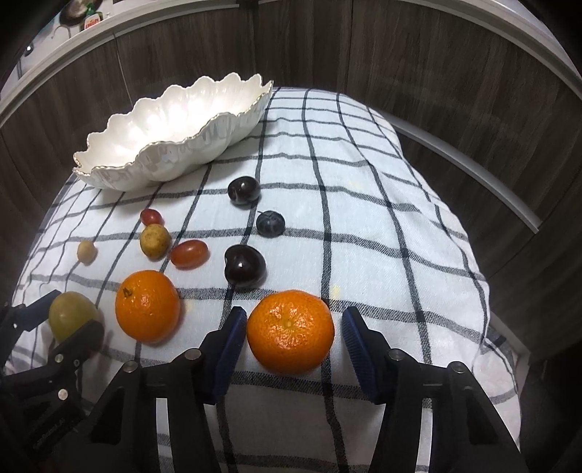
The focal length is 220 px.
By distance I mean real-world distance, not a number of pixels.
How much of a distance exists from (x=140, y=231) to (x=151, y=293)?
0.337 ft

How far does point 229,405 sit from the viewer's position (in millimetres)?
99

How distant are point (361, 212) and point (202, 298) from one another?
0.138 metres

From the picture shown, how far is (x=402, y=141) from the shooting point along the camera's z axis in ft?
1.466

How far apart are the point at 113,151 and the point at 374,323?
1.291 feet

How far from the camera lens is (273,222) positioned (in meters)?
0.160

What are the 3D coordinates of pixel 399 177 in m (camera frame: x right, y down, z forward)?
(0.105, -0.074, 0.200)

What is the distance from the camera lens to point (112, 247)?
16.4 centimetres

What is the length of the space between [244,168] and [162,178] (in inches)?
3.39

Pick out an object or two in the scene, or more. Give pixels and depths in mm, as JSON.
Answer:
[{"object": "tangerine", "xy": [290, 331], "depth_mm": 95}]

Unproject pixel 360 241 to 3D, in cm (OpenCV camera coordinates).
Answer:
(4.8, -0.7, 16.0)

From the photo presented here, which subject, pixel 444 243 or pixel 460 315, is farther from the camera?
pixel 444 243

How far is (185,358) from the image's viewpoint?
71 mm

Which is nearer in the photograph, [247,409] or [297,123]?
[247,409]

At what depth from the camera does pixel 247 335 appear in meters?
0.105

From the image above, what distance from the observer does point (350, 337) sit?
0.102 meters

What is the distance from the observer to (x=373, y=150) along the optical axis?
0.230 metres

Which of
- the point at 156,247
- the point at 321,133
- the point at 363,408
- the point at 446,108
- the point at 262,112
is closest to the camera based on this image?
the point at 363,408
